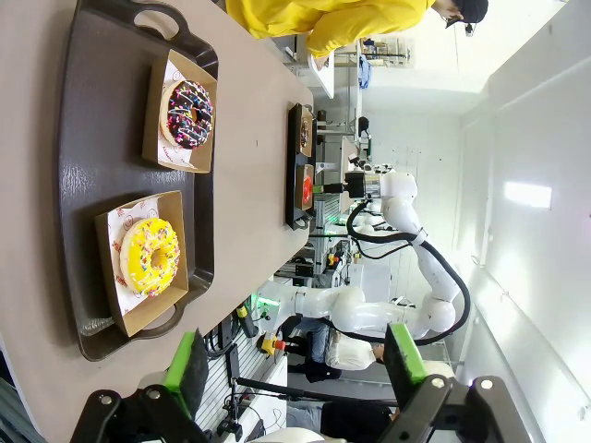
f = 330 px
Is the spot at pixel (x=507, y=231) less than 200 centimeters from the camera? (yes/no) No.
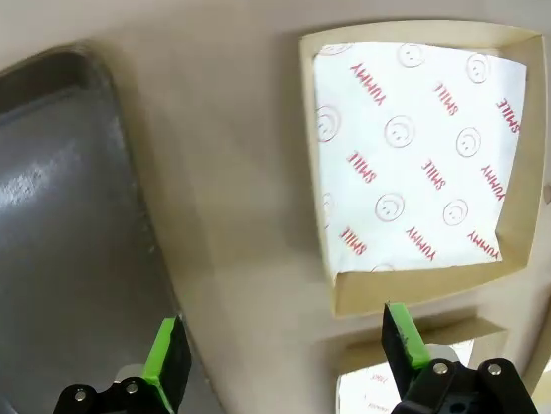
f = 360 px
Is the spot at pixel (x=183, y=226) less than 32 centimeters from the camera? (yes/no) Yes.
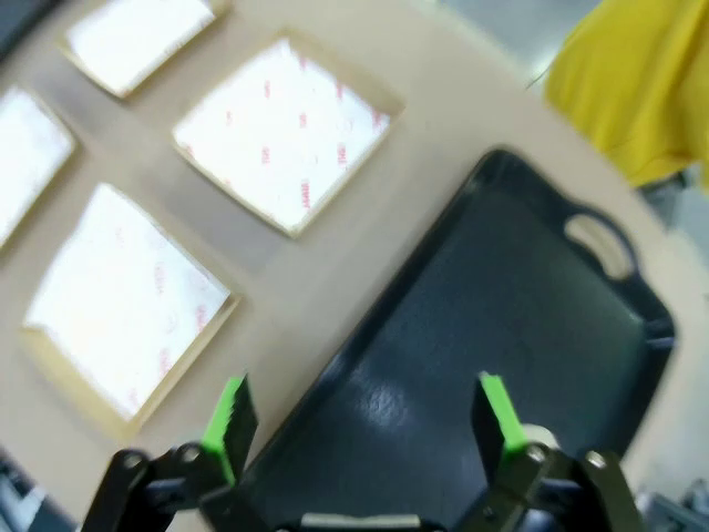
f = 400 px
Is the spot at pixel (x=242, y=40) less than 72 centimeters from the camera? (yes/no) Yes.
